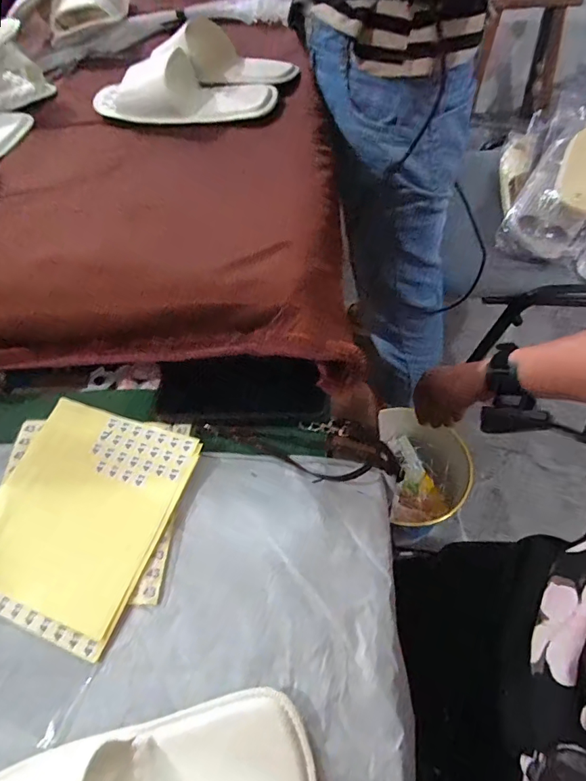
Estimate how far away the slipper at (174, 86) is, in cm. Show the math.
Edges: (94, 95), (278, 95)
Real size parallel to the image plane ≈ 23.7 cm
Size in pixels = 278 − 94 = 184 px
Focal length ≈ 450 px
Depth = focal length × real size ÷ size in pixels = 450 × 23.7 ÷ 184 = 58.0 cm
